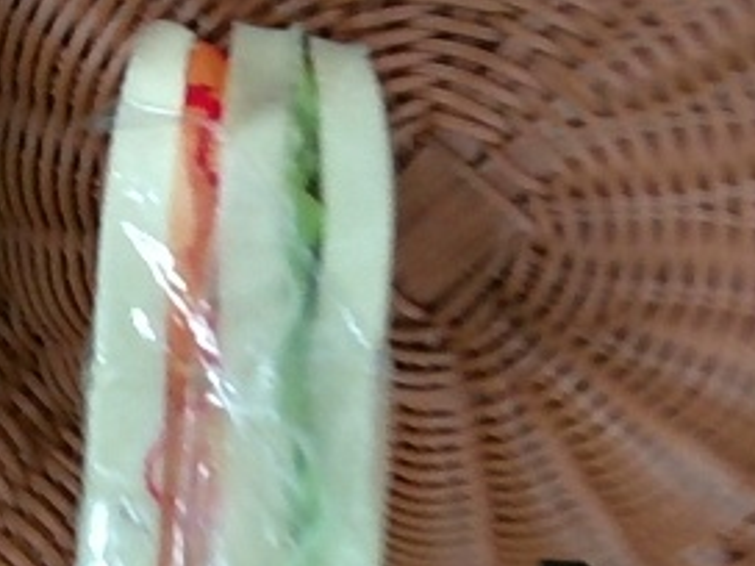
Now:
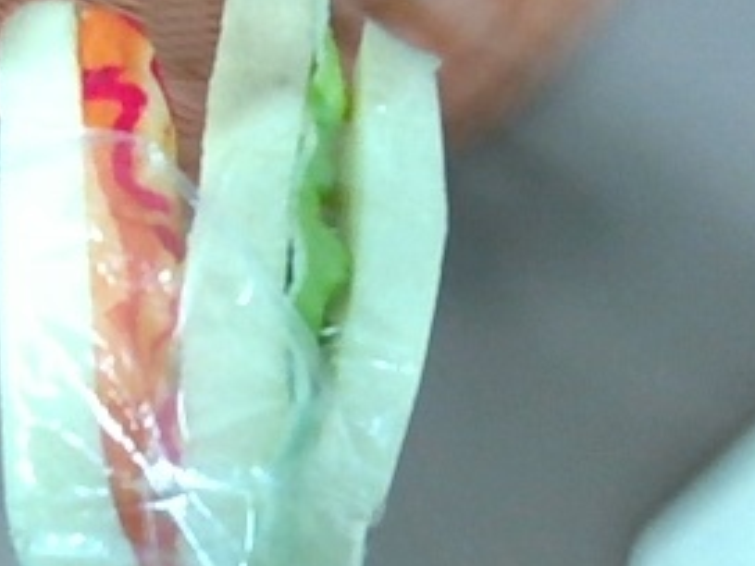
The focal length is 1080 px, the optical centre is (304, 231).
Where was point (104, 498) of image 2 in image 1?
moved
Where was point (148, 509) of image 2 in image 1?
moved
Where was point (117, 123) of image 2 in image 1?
moved
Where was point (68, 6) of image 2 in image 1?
moved
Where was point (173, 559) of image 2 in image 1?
moved
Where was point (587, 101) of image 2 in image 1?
out of view
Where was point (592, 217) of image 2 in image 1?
out of view
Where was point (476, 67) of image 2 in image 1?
out of view
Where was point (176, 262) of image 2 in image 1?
moved
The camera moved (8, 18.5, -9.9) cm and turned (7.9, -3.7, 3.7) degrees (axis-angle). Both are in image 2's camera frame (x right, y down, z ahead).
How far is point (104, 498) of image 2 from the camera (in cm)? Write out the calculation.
Same point in image 1: it moved, so can't triangulate
Depth ≈ 10.8 cm
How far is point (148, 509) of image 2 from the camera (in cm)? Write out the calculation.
Same point in image 1: it moved, so can't triangulate
Depth ≈ 10.7 cm
